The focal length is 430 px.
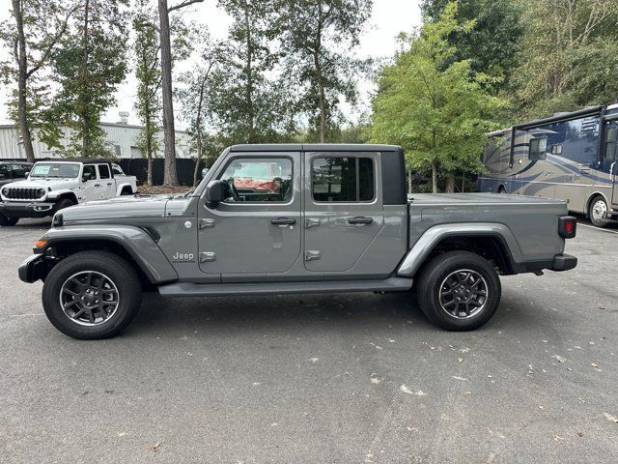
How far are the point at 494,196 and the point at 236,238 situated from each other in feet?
9.91

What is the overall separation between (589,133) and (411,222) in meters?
10.1

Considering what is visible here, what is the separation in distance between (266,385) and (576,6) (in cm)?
2952

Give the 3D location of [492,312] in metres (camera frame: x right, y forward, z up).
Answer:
(1.90, 4.46, -0.83)

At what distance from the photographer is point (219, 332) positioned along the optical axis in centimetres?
445

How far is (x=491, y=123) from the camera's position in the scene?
44.3ft

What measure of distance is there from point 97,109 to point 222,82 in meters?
6.27

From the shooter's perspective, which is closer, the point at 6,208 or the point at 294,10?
the point at 6,208

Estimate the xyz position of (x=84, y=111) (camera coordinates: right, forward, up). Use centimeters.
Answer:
(-1025, 1975, 549)

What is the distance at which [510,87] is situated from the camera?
76.7 feet

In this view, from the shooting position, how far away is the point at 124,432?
2762mm

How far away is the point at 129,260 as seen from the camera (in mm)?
4418

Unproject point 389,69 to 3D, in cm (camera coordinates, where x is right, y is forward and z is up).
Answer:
(277, 1488, 560)

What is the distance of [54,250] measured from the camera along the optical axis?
4.36 metres

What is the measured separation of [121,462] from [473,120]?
529 inches

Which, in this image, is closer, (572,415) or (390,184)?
(572,415)

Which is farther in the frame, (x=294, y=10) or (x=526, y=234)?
(x=294, y=10)

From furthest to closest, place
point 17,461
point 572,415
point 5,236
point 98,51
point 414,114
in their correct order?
point 98,51 > point 414,114 > point 5,236 > point 572,415 > point 17,461

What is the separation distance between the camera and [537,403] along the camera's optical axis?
122 inches

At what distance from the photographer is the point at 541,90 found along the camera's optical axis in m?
24.9

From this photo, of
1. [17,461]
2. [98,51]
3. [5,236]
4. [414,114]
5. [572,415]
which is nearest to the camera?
[17,461]

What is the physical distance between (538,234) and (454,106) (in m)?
10.3

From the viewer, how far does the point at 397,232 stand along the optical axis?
14.3 feet
